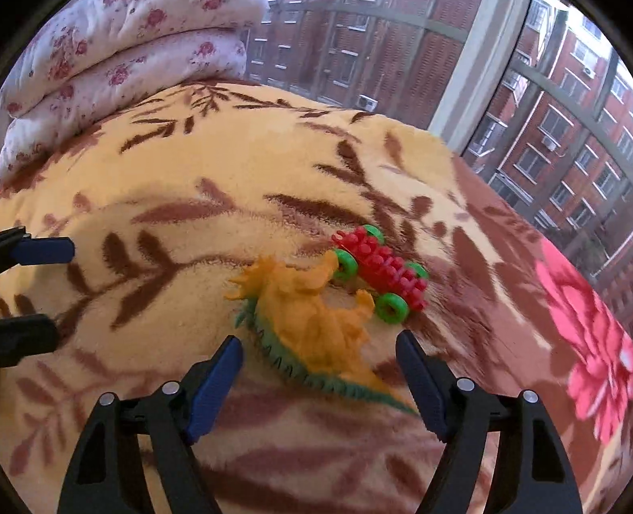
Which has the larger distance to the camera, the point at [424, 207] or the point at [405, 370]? the point at [424, 207]
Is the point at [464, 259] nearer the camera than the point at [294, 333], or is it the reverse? the point at [294, 333]
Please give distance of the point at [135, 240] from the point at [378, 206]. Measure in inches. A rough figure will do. approximately 7 in
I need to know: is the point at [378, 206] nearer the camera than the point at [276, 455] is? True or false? false
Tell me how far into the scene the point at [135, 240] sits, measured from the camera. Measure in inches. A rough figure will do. approximately 5 in
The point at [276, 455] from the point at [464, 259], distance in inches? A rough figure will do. approximately 8 in
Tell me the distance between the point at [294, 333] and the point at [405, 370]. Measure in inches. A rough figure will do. approximately 2 in
